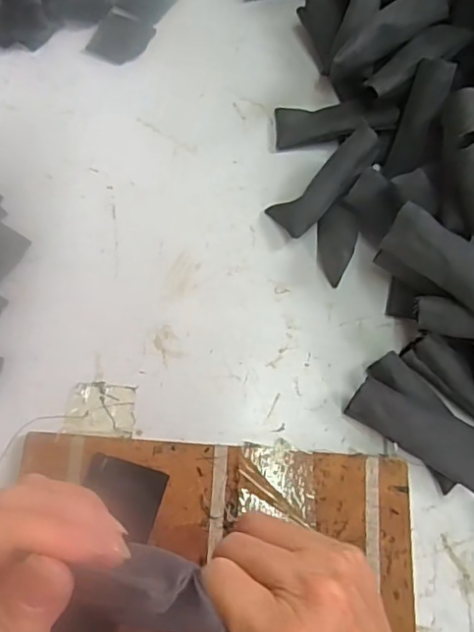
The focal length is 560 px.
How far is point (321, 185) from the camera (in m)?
0.457
